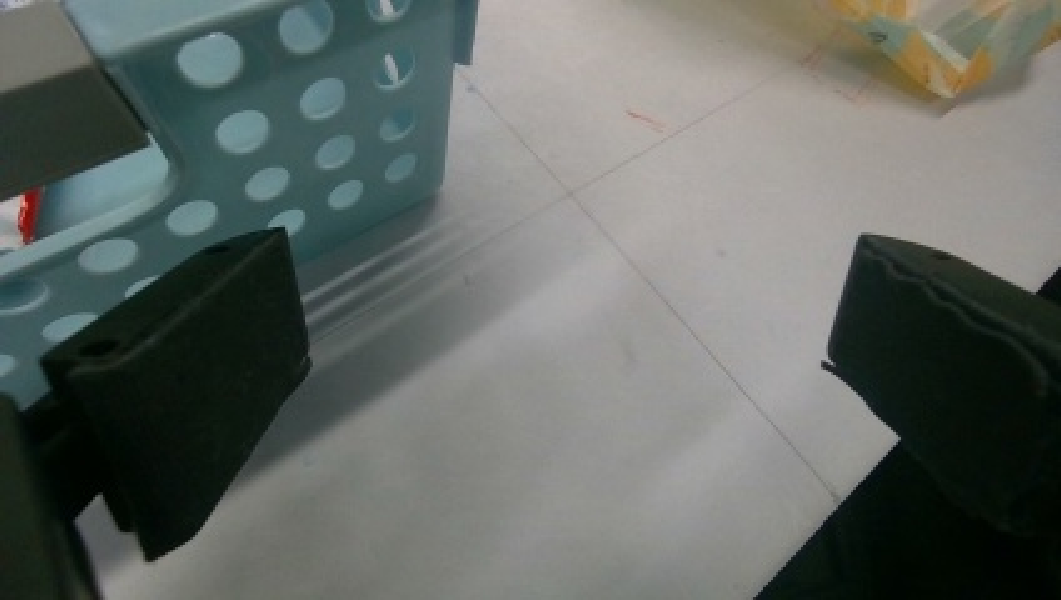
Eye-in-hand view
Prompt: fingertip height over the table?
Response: 3.8cm.

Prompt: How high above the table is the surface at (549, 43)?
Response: 0.0cm.

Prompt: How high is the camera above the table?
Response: 13.2cm.

